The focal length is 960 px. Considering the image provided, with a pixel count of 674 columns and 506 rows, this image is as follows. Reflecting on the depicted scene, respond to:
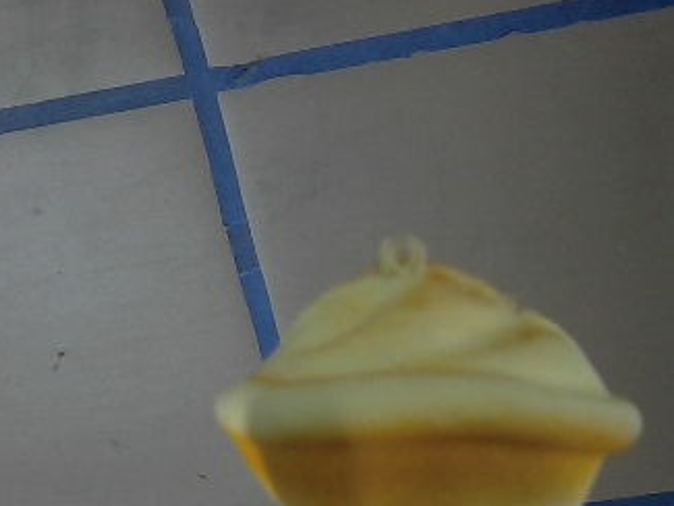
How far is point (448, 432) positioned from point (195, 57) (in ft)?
0.922

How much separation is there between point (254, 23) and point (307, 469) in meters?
0.270

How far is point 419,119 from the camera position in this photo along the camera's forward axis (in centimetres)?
38.0

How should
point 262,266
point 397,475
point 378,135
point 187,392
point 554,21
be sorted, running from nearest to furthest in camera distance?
point 397,475 → point 554,21 → point 378,135 → point 262,266 → point 187,392

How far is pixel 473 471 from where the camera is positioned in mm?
120

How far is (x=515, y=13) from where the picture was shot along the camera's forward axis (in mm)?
360

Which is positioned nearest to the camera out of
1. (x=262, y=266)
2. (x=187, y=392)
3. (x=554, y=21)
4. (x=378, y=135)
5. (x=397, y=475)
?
(x=397, y=475)

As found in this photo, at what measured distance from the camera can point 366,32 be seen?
365 mm

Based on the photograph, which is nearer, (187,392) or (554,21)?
(554,21)

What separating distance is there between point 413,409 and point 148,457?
1.196ft

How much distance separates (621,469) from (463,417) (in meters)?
0.364

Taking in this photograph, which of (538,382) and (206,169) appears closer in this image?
(538,382)

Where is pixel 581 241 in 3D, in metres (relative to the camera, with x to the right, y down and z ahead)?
(0.102, -0.005, 0.401)

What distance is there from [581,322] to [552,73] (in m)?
0.113

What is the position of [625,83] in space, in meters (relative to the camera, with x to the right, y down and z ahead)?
(0.112, -0.066, 0.371)

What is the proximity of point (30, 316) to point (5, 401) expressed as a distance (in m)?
0.049

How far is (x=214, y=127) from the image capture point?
15.16 inches

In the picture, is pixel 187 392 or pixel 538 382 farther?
pixel 187 392

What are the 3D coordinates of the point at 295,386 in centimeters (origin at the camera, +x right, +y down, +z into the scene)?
(-0.5, 1.7, 12.6)

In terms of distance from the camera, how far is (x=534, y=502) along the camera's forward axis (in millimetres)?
124

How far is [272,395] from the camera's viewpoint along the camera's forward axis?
4.99 inches

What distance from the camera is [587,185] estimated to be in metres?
0.390

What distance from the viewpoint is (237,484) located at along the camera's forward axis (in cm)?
46.6
